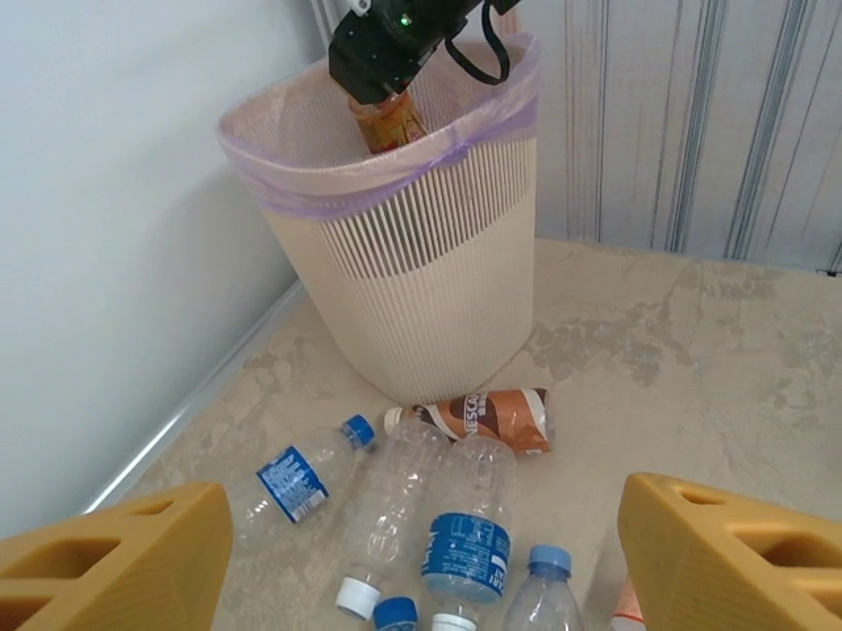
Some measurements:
Pick the one closer to the gripper's fingertips: the lilac liner or the brown-labelled bottle seen at 487,416?
=> lilac liner
one word, left or right: which side of the blue-capped bottle seen at 540,584 is the brown bottle seen at 384,125 on in the picture?
=> left
Taking the bin seen at 408,289 as the fixed target, in which direction, right or left, must the blue-capped bottle seen at 540,584 travel within the frame?
=> left
Should the gripper move right or left so that it ends up farther from the blue-label bottle seen at 469,531?
=> left
Which direction on screen, down or up, brings the blue-label bottle seen at 469,531 to the lilac liner?
=> up
In the frame, which way do you look from the brown bottle seen at 384,125 to find the blue-label bottle seen at 469,531: down or up?
=> down
